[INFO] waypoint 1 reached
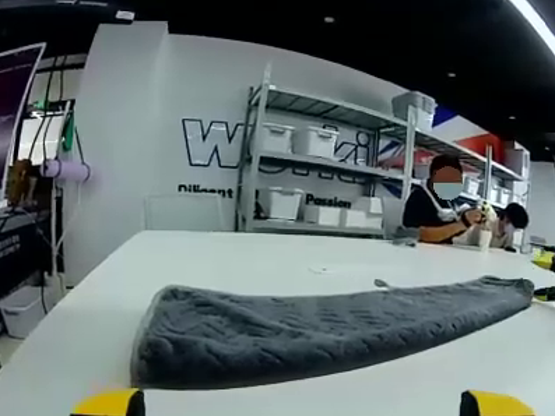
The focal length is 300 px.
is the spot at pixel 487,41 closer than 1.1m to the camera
No
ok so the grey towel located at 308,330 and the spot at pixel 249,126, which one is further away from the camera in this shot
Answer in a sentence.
Between the spot at pixel 249,126 and the grey towel located at 308,330, the one that lies farther from the camera is the spot at pixel 249,126.
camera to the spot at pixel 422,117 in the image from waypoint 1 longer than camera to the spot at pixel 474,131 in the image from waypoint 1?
No
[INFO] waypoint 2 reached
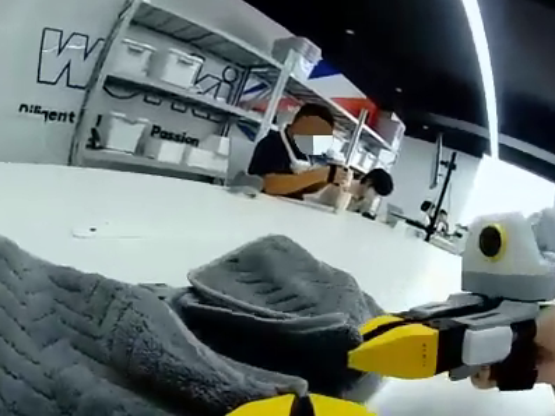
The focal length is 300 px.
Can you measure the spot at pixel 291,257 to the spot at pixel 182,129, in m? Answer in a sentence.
Going straight from the spot at pixel 291,257 to the spot at pixel 182,129 covers 2.77m.
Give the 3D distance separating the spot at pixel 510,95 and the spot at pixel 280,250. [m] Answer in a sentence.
The vector from the spot at pixel 510,95 to the spot at pixel 280,250 has a length of 4.43m.
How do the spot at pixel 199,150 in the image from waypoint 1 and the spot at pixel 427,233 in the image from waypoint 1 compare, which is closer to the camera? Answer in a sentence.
Measured from the camera, the closer of the spot at pixel 199,150 in the image from waypoint 1 and the spot at pixel 427,233 in the image from waypoint 1 is the spot at pixel 427,233 in the image from waypoint 1.
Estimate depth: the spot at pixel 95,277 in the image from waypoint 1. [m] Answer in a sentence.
Seen from the camera, the spot at pixel 95,277 in the image from waypoint 1 lies at a depth of 0.44m.
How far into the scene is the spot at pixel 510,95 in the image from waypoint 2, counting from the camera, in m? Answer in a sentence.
The distance from the camera to the spot at pixel 510,95 in the image from waypoint 2 is 2.91m.
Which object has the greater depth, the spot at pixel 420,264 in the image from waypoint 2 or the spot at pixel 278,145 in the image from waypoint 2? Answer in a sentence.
Of the spot at pixel 420,264 in the image from waypoint 2 and the spot at pixel 278,145 in the image from waypoint 2, the camera is farther from the spot at pixel 278,145 in the image from waypoint 2.
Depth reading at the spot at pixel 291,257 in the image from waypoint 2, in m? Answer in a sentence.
The range from the camera to the spot at pixel 291,257 in the image from waypoint 2 is 0.28m.
